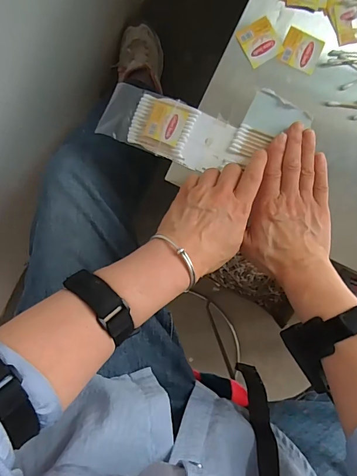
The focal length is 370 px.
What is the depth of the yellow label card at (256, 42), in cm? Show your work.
Edge pixels: (251, 23), (272, 59)
Real span ≈ 4.7 cm
Apparent span = √((272 - 251)² + (59 - 23)²) = 42 px
Depth = focal length × real span / apparent span = 370 × 4.7 / 42 = 41.4 cm
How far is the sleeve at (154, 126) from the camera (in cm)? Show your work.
Edge pixels: (106, 106), (181, 134)
Real span ≈ 9.4 cm
Apparent span = √((181 - 106)² + (134 - 106)²) = 80 px
Depth = focal length × real span / apparent span = 370 × 9.4 / 80 = 43.5 cm
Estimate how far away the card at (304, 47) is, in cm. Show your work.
Edge pixels: (283, 42), (319, 59)
Real span ≈ 4.5 cm
Apparent span = √((319 - 283)² + (59 - 42)²) = 40 px
Depth = focal length × real span / apparent span = 370 × 4.5 / 40 = 41.6 cm
